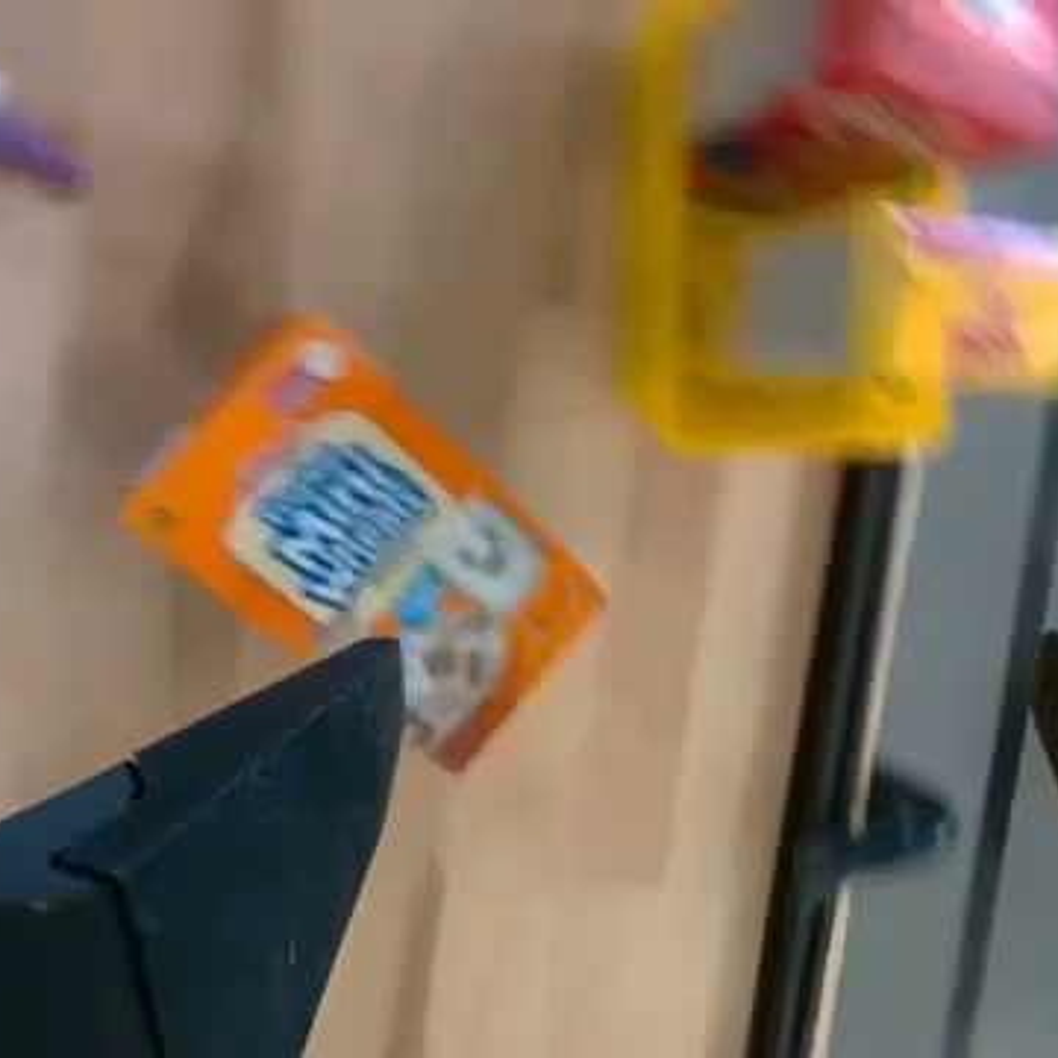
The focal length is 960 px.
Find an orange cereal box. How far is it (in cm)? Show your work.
Pixel: (315, 501)
Edges: (212, 409), (530, 688)
Size in pixels = sqrt((530 - 212)^2 + (688 - 409)^2) = 423 px
Actual size ≈ 11.7 cm
Distance = focal length * actual size / size in pixels = 960 * 11.7 / 423 = 26.6 cm
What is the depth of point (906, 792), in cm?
41.0
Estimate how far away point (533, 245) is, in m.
0.319
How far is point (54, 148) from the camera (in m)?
0.238
